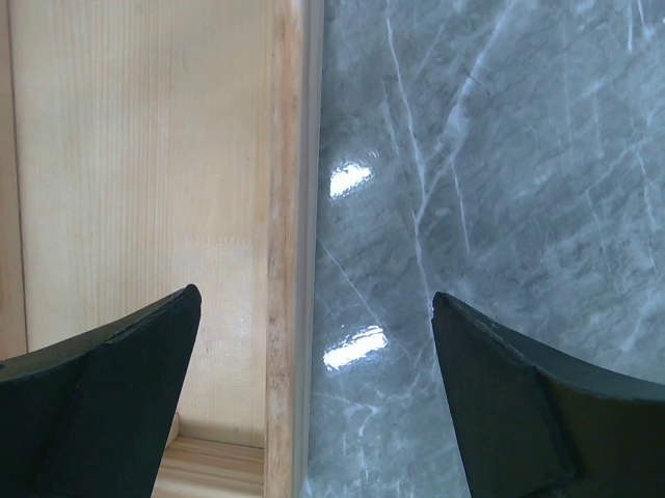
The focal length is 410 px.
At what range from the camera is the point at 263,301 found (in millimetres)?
274

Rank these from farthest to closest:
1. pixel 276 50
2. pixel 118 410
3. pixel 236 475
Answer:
pixel 236 475
pixel 276 50
pixel 118 410

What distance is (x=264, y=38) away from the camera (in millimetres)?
253

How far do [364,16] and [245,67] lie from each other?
80mm

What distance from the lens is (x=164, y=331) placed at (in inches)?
4.69

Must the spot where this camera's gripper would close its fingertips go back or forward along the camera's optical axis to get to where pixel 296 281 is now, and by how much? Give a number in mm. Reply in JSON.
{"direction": "forward", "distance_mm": 72}

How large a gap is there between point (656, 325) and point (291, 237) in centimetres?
22.3

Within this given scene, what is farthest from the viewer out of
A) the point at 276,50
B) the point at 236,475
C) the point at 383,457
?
the point at 383,457

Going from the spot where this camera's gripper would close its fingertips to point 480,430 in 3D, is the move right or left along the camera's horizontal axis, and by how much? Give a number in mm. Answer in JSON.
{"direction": "right", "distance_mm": 44}

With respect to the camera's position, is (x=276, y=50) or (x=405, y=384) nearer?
(x=276, y=50)

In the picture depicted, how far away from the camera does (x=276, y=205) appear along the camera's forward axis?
0.709 ft

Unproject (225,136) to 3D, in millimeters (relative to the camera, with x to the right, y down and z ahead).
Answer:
(-68, -75, 264)

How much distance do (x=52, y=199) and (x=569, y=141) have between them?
34.6 centimetres

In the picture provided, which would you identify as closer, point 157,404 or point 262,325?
point 157,404

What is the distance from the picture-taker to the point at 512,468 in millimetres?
85

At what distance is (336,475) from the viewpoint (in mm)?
286

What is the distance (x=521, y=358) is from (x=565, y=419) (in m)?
0.022

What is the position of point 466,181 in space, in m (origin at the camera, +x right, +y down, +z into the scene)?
(0.083, -0.043, 0.249)

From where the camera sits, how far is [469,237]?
0.828 feet

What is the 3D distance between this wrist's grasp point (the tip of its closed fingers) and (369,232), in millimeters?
121

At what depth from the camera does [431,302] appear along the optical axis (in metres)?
0.261

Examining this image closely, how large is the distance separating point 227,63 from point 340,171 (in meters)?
0.100

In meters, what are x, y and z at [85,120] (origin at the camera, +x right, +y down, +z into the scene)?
(-0.170, -0.091, 0.279)

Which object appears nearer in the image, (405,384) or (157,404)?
(157,404)

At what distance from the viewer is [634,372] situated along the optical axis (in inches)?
9.67

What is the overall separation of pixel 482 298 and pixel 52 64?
33.0 centimetres

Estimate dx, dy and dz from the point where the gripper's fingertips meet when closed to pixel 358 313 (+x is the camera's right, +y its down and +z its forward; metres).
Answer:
(0.024, 0.023, 0.120)
